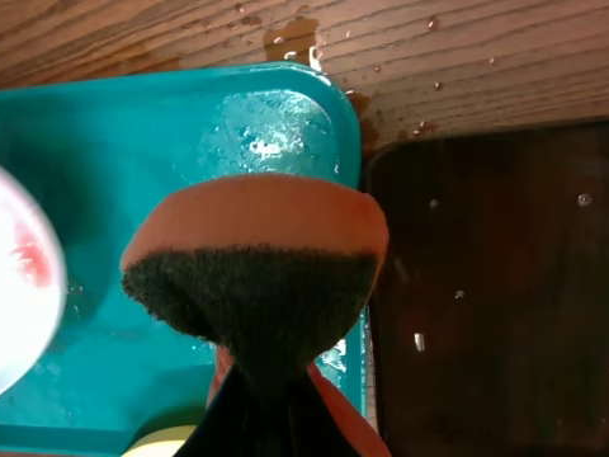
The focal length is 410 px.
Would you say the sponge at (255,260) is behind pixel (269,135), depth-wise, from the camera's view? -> nope
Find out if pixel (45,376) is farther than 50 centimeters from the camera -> nope
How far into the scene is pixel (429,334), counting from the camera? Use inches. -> roughly 11.5 inches
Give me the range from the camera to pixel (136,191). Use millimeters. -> roughly 279 millimeters
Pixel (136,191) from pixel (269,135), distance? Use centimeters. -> roughly 10.3 centimeters
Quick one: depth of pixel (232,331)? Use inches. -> roughly 3.0 inches
